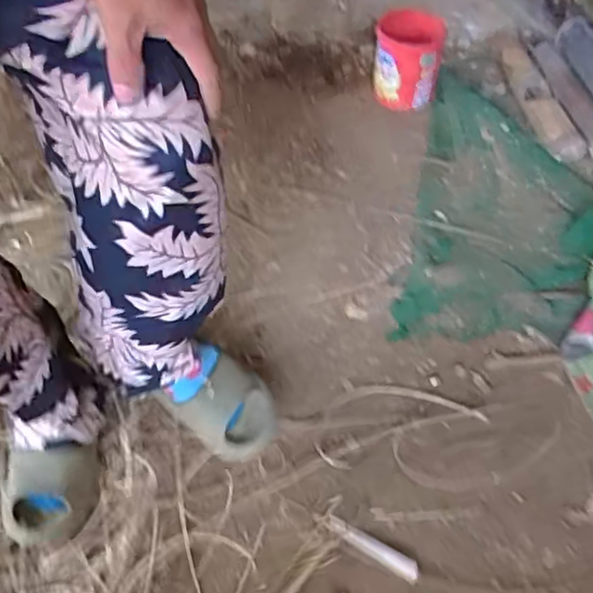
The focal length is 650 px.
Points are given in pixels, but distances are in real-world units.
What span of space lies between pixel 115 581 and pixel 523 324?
689 mm

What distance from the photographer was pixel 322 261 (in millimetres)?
1118

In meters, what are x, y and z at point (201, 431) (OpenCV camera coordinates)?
(-0.122, 0.173, 0.840)

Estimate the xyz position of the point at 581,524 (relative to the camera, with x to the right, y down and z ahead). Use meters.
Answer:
(0.366, 0.293, 0.836)

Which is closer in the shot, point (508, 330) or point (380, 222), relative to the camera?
point (508, 330)

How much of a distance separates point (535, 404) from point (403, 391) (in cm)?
18.8

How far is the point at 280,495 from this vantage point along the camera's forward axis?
2.832ft

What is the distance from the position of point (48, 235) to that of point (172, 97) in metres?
0.806

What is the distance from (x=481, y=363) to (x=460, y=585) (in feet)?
1.049

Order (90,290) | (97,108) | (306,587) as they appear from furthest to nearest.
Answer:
(306,587)
(90,290)
(97,108)

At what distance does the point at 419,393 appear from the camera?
0.955 meters

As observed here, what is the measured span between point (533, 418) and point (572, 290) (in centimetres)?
24.0

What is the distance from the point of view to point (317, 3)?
1.504m

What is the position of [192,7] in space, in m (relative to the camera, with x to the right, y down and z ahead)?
(-0.072, -0.198, 0.444)

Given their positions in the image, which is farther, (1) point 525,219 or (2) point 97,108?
(1) point 525,219

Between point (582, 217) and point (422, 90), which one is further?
point (422, 90)

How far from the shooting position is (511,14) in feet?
4.864

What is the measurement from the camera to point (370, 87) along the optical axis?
1407mm

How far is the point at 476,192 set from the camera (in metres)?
1.204

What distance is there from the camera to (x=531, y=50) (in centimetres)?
139.6

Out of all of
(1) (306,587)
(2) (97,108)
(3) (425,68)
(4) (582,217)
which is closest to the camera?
(2) (97,108)

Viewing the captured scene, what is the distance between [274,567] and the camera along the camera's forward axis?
2.631ft

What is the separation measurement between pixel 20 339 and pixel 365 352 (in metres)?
0.503
